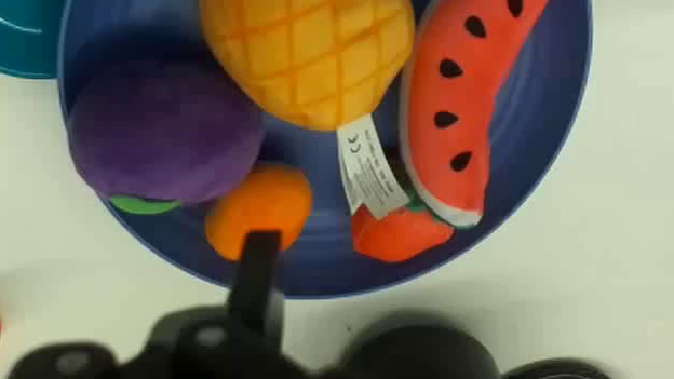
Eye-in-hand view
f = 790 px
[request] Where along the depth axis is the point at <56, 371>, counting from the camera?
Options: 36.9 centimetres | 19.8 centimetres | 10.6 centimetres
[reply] 10.6 centimetres
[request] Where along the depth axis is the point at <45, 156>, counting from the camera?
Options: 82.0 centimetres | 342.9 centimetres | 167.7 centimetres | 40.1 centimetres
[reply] 40.1 centimetres
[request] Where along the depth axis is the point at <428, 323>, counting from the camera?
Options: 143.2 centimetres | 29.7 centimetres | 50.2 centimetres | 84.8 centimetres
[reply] 50.2 centimetres
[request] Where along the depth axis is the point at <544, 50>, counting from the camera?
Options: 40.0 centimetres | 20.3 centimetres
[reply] 40.0 centimetres
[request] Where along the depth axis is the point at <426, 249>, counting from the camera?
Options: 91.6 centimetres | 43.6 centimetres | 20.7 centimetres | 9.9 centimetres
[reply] 43.6 centimetres
